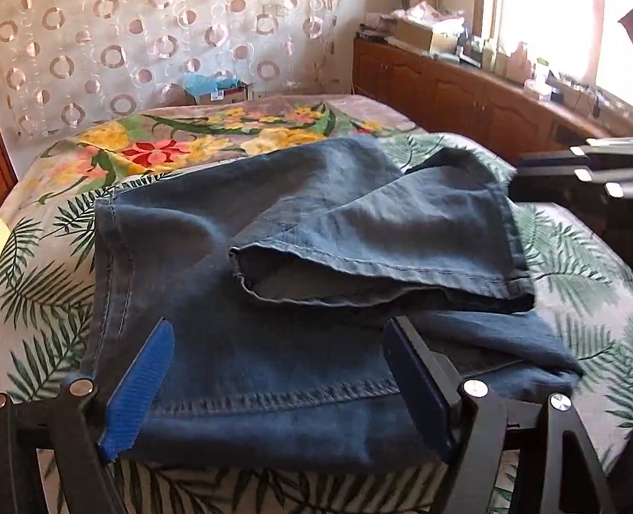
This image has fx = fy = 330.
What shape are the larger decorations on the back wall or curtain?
They are round rings.
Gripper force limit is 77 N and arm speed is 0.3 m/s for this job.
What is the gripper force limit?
77 N
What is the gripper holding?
Nothing that can be seen
Kindly provide the distance between point (297, 221) and point (137, 69). Answer in centimetres. No need to be exact. Leave out the unit.
181
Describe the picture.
A robot gripper is positioned over a piece of blue denim clothing lying on a bed with leaf-patterned and floral covers, with a wooden cabinet near a window behind.
The floral blanket @ (179, 142) and the wooden cabinet @ (445, 89): distance? Answer in centimetres. No need to be exact. Leave out the unit.
125
Camera-to-floral blanket @ (179, 142) range? Answer in centimetres. No need to be exact. Leave out the unit.
96
